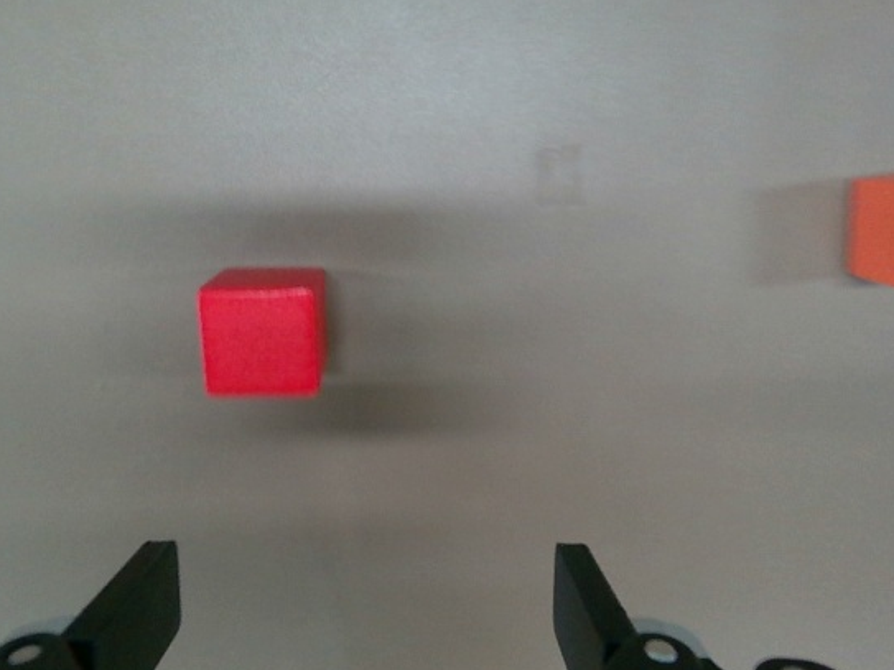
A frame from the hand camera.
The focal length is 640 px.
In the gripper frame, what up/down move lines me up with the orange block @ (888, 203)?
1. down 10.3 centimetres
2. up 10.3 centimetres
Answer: 2.
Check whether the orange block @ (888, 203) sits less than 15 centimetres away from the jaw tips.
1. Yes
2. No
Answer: 2.
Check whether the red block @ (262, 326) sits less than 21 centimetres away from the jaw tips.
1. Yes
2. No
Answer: 1.
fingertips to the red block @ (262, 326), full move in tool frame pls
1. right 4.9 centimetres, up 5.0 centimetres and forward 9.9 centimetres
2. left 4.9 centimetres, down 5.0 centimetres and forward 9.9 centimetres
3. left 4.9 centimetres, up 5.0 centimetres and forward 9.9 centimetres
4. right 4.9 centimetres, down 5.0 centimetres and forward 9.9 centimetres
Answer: 3.
